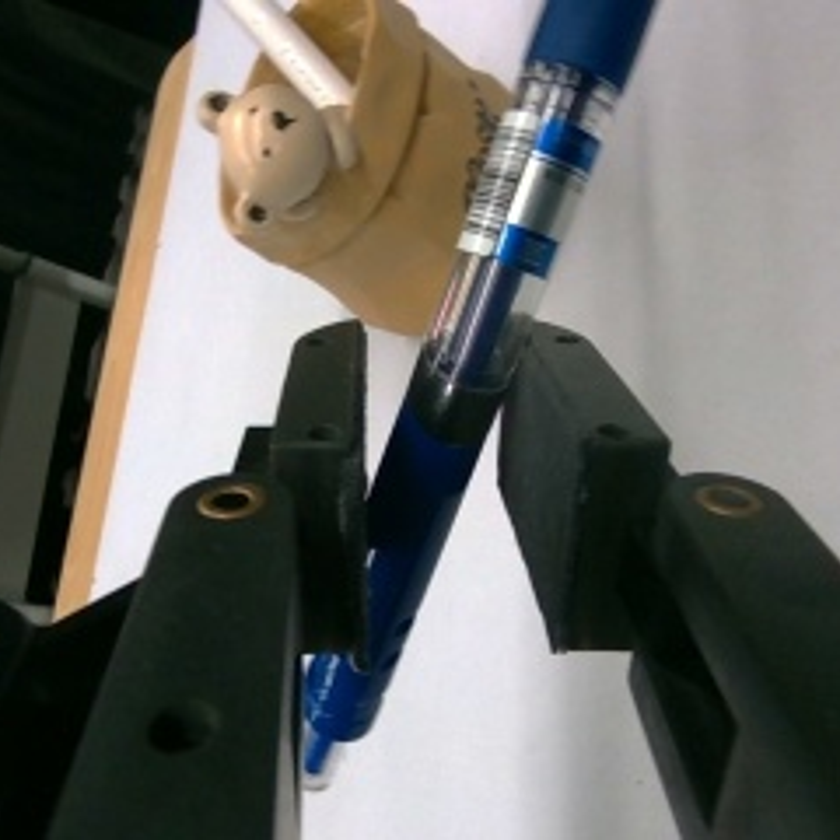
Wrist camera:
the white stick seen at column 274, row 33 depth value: 21.5 cm
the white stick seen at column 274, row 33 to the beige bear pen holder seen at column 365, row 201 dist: 6.4 cm
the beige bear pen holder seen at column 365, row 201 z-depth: 19.4 cm
